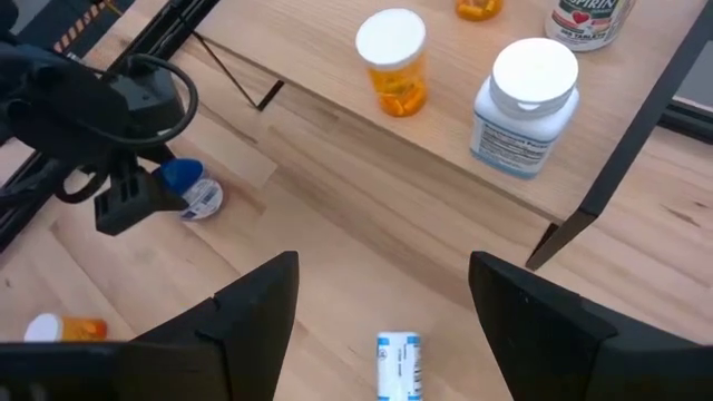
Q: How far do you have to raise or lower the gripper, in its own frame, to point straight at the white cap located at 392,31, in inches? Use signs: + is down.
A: -3.0
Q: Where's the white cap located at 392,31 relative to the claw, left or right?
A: right
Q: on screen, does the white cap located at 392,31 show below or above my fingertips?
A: above
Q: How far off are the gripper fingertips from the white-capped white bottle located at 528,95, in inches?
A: 4.8
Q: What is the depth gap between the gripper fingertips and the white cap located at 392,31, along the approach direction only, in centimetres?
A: 15.9
